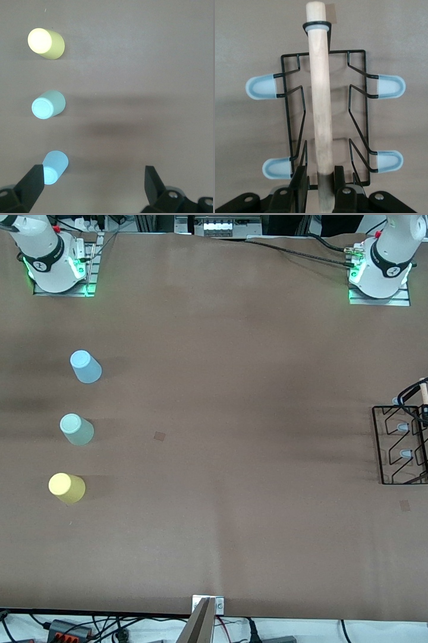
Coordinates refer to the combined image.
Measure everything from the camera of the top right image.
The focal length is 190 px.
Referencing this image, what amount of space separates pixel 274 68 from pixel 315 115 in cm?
18.8

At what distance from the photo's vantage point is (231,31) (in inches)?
11.66

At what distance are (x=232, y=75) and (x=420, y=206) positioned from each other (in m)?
0.395

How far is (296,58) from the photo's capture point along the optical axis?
29.9 centimetres

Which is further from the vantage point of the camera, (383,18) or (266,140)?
(266,140)

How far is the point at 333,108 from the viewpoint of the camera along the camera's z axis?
12.21 inches

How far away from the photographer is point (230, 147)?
0.328 meters

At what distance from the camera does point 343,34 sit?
0.952 ft

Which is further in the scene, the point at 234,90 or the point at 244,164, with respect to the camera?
the point at 244,164

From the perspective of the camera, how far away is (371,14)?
11.16 inches

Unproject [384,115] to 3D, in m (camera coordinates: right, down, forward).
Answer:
(0.104, 0.015, 0.308)

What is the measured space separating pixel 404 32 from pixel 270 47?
0.683ft

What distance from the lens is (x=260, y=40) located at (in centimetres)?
29.7

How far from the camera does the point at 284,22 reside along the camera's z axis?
291mm

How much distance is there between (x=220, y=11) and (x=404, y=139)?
356 mm

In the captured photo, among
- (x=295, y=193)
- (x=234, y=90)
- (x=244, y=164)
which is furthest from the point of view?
(x=244, y=164)

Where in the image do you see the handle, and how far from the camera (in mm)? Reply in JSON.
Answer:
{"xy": [320, 84], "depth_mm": 136}

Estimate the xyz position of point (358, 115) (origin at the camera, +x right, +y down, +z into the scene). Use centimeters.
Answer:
(6.1, 1.5, 31.0)
